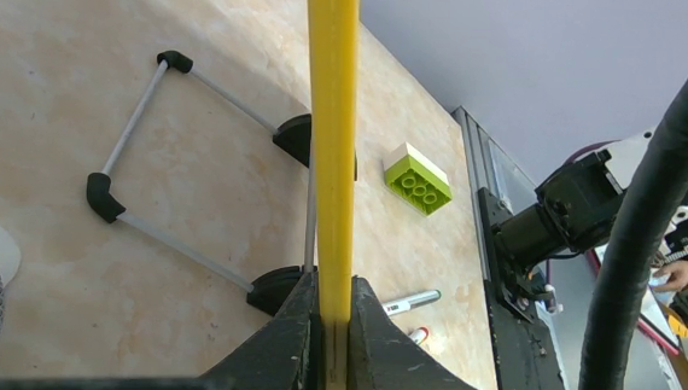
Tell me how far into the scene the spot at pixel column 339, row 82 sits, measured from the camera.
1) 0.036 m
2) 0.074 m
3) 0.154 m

2

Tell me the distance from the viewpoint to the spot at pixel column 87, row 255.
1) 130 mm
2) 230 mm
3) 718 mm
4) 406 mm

2

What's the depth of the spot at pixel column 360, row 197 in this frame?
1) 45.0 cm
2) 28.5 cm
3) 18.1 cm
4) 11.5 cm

1

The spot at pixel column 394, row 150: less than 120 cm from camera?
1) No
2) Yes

2

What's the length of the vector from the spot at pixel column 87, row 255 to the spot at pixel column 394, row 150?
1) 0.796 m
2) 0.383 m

2

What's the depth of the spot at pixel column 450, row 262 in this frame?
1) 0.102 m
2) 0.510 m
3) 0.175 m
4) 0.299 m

2

